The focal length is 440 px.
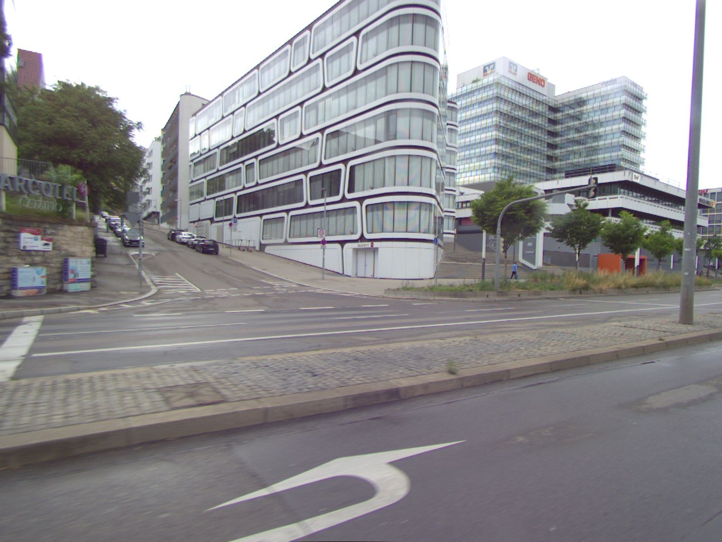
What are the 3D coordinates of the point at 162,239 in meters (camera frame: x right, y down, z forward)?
(-23.29, -3.52, 51.16)

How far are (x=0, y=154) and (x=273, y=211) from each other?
28.2 m

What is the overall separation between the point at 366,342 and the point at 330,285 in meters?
17.6

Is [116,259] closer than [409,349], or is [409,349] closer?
[409,349]

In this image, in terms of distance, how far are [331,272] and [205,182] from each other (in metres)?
43.4

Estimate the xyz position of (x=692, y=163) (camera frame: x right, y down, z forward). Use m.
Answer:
(8.90, -2.78, 12.34)

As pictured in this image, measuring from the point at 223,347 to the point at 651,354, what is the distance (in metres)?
8.15

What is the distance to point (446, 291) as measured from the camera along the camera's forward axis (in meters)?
23.9

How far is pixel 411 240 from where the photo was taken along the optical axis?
3549 centimetres

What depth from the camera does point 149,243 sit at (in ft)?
150

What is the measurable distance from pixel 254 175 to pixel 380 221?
24.4 meters

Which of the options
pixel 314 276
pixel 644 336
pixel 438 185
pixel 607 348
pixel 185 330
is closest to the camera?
pixel 607 348

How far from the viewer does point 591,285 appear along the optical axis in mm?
31586

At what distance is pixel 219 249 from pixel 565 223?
1263 inches

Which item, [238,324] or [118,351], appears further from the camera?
[238,324]

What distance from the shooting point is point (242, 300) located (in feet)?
57.6

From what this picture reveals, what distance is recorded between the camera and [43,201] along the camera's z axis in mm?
17851

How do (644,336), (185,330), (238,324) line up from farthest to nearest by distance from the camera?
(238,324) > (185,330) > (644,336)

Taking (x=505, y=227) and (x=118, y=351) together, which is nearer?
(x=118, y=351)

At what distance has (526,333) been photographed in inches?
357

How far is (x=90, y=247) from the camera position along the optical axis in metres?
19.9

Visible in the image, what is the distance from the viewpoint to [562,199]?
249 feet

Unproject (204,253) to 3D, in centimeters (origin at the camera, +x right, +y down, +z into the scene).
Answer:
(-1435, -158, 4012)
